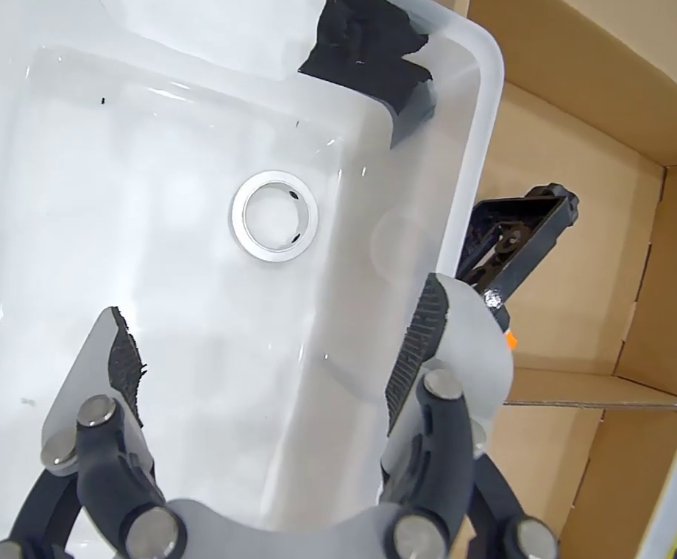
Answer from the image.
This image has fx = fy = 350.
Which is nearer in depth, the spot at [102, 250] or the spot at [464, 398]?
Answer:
the spot at [464, 398]
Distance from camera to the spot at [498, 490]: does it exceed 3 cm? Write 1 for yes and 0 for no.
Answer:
1
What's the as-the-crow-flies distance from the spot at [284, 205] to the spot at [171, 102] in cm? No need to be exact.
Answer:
8 cm
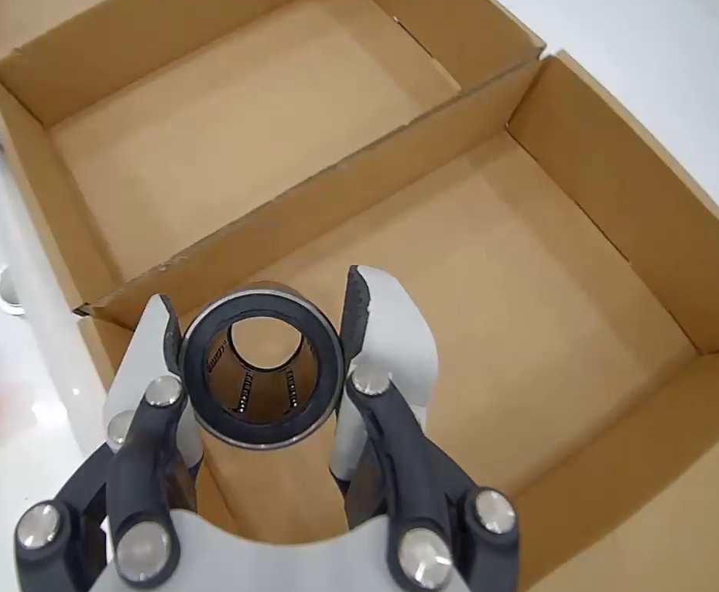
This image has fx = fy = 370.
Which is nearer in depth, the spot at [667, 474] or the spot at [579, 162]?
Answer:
the spot at [667, 474]
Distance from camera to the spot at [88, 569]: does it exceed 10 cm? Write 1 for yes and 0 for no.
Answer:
0
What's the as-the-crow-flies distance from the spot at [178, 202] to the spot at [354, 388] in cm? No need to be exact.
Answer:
23 cm
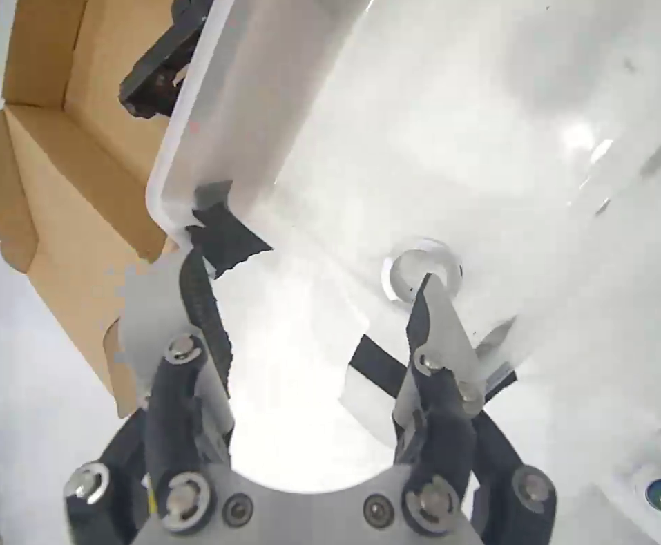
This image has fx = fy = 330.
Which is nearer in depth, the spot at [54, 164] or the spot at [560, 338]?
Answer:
the spot at [560, 338]
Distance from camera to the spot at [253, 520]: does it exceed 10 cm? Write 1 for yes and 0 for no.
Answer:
0
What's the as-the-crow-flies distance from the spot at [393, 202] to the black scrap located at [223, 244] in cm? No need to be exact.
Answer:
11 cm
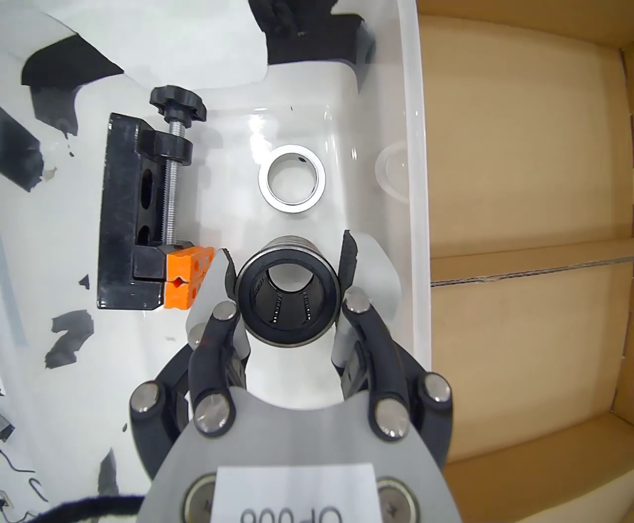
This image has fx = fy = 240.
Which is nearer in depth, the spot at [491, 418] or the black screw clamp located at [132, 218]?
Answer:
the black screw clamp located at [132, 218]
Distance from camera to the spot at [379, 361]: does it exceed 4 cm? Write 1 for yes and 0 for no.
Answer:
1
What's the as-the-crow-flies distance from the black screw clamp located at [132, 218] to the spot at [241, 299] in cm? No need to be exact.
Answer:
8 cm
